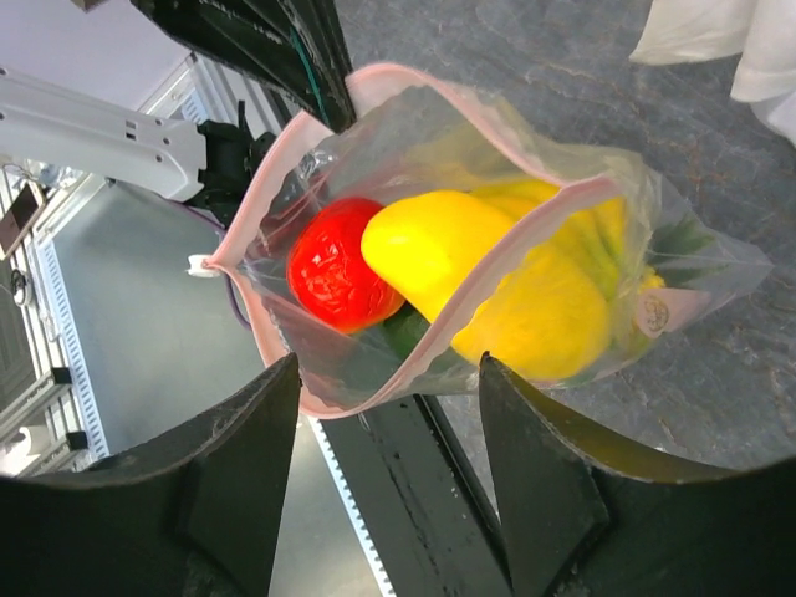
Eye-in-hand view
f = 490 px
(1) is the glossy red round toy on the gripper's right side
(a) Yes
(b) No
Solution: b
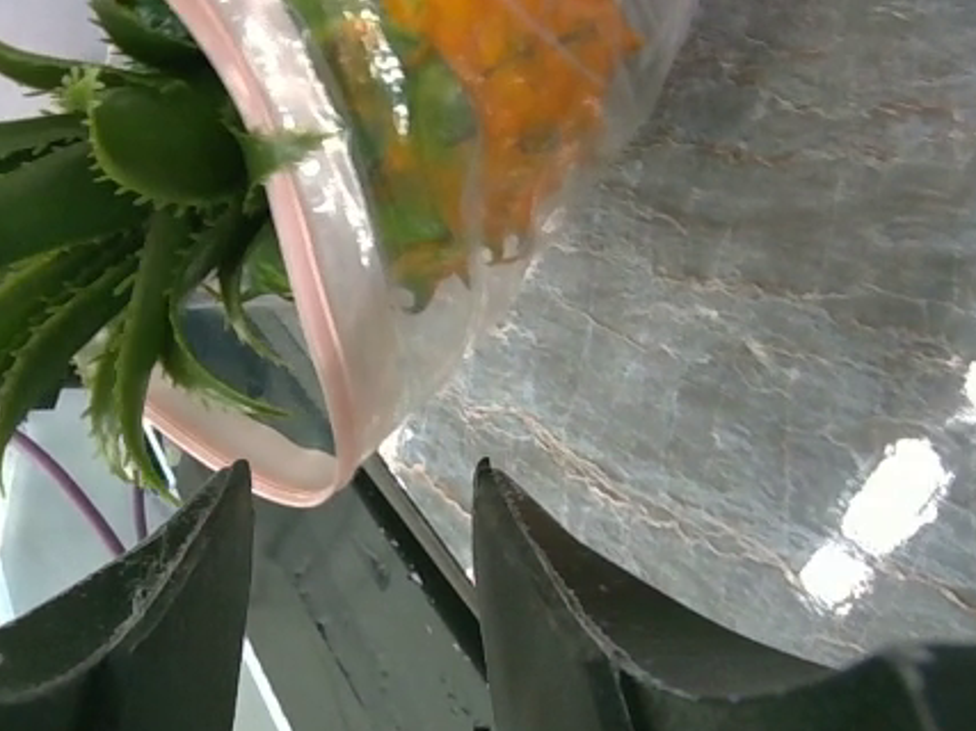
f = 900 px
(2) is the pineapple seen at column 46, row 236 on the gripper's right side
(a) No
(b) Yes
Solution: a
